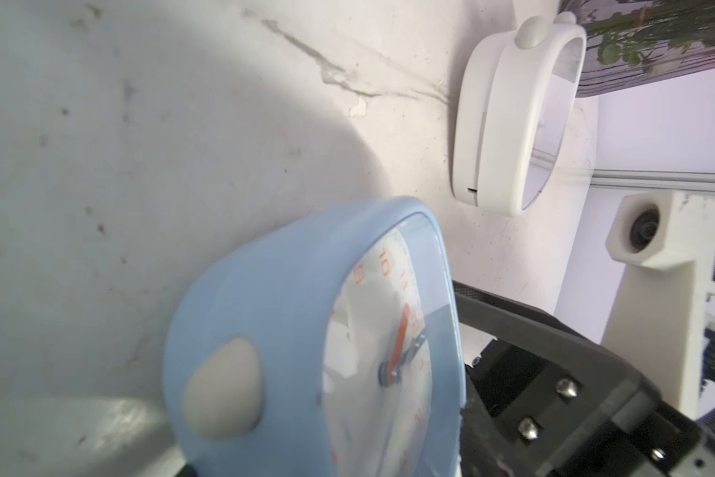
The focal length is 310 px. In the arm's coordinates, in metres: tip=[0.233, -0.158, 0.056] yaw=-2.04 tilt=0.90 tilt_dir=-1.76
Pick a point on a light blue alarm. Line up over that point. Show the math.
Light blue alarm: at (315, 380)
Going straight down, the gripper lands at: (284, 377)
Error right in the picture ≈ -0.030 m (measured parallel to the ground, though from here the point appears right of the landing spot)
Error up in the picture ≈ 0.040 m
Picture right, in the arm's axes = (cos(yaw), sin(yaw)) = (cos(-2.04), sin(-2.04)) = (-0.452, -0.892)
Picture up, in the arm's axes = (-sin(yaw), cos(yaw)) = (0.892, -0.452)
Move = error right * picture right + error up * picture up = -0.030 * (-0.452, -0.892) + 0.040 * (0.892, -0.452) = (0.049, 0.009) m
Target = tip + move = (0.233, -0.158) + (0.049, 0.009) = (0.282, -0.149) m
Distance to move = sqrt(0.049^2 + 0.009^2) = 0.050 m
Already lined up (within 0.02 m)? 0.050 >= 0.02, so no
